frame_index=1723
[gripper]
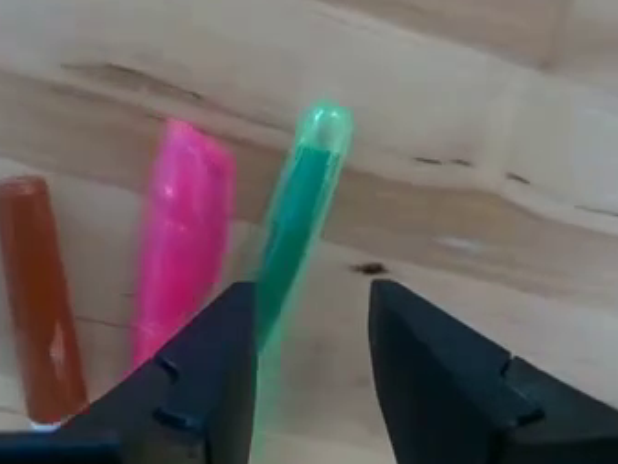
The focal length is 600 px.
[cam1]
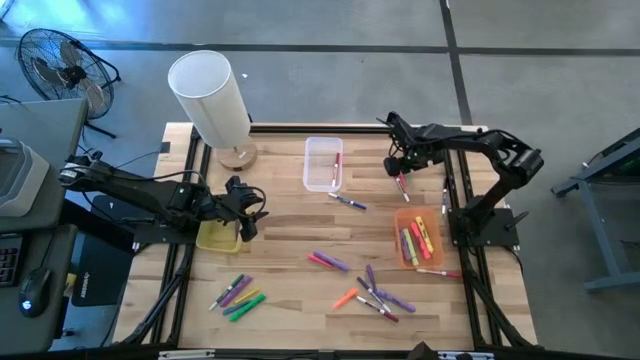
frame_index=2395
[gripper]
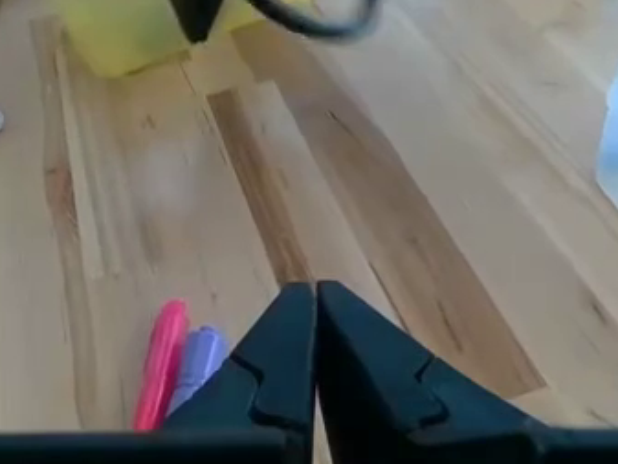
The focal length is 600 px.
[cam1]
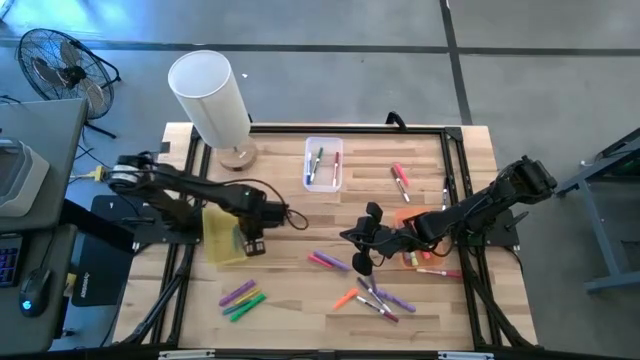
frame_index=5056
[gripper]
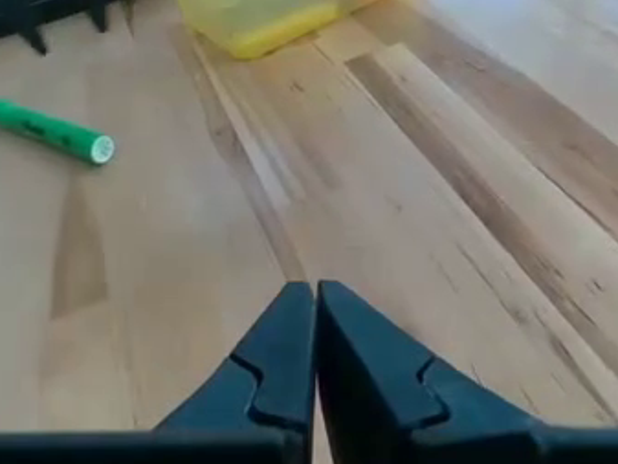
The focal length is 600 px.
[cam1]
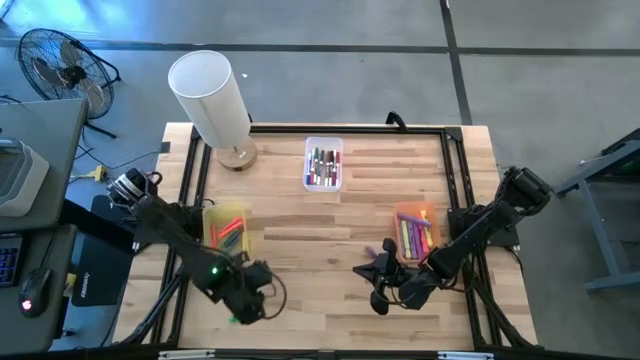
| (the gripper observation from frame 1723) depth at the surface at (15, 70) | 0.10 meters |
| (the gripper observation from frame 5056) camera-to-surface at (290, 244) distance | 0.30 meters |
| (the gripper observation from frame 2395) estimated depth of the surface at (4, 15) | 0.43 meters |
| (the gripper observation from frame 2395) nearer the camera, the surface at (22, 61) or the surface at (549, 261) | The surface at (549, 261) |
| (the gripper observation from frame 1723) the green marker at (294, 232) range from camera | 0.12 meters |
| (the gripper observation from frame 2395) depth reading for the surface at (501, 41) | 0.39 meters |
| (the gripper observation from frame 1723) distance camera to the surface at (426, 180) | 0.12 meters |
